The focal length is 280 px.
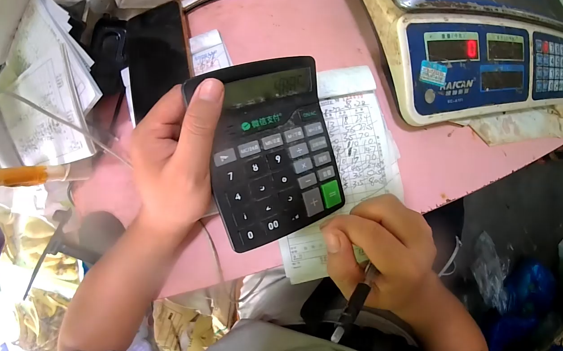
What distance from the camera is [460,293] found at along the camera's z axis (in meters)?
0.800

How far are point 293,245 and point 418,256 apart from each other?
0.129 metres

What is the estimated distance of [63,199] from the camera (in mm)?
301

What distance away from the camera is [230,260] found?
292 mm

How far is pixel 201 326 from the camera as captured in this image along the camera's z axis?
0.733m

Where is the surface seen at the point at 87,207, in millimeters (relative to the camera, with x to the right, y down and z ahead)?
(-260, 36, 306)

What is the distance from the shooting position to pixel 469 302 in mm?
798

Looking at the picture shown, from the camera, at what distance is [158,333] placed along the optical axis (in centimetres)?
69.6

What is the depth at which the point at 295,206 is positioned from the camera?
24.4cm

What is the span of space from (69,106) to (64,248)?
162mm

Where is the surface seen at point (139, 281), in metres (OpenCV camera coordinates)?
(-0.138, 0.102, 0.232)

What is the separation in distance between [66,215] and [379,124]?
36.1 cm

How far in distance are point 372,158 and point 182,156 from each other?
0.184 meters

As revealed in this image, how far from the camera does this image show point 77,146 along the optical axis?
0.233 meters

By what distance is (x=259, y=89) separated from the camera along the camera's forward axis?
225 mm

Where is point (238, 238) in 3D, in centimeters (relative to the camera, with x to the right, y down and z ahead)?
(-3.5, 5.2, 22.1)
